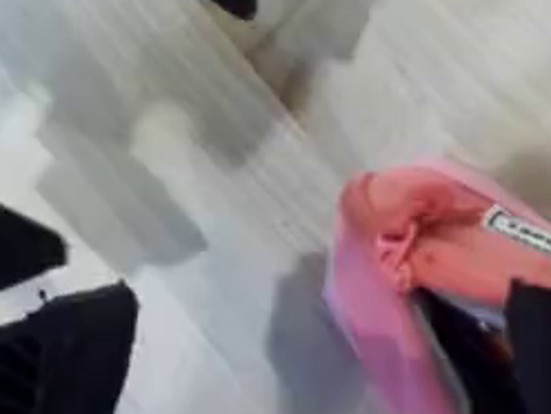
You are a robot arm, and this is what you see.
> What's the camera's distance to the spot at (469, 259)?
I'd estimate 23.6 cm.
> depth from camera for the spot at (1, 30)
Its depth is about 39.2 cm.
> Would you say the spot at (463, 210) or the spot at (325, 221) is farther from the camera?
The spot at (325, 221), I'd say.
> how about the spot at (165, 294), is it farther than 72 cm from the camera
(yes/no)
no
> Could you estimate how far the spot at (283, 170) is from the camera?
34.7 cm.
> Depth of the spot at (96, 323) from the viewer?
It's roughly 17.0 cm from the lens.
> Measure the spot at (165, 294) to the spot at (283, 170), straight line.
Close to 7.8 cm.
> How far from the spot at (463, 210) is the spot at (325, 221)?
Somewhere around 8.2 cm.
